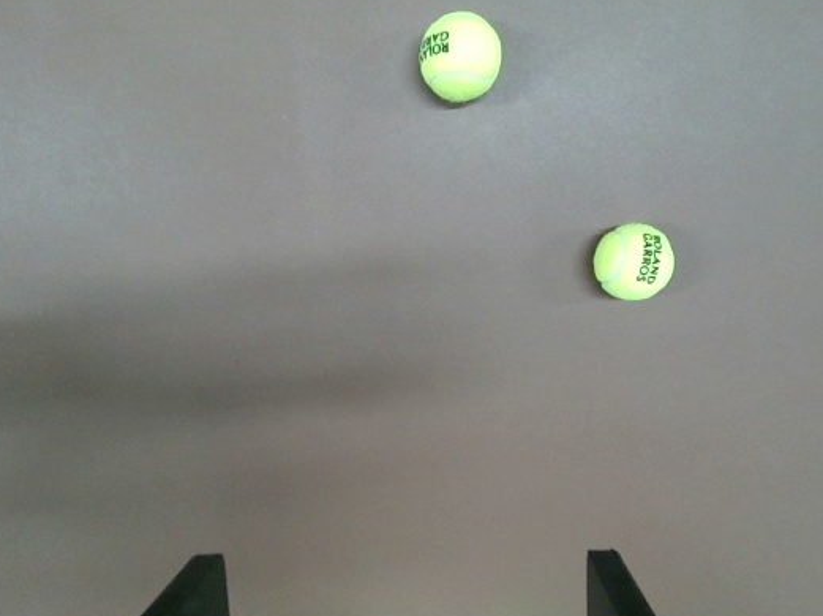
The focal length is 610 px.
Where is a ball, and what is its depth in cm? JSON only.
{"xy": [460, 51], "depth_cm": 47.6}
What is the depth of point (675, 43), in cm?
53.1
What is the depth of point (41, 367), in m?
0.61
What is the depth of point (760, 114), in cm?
54.6
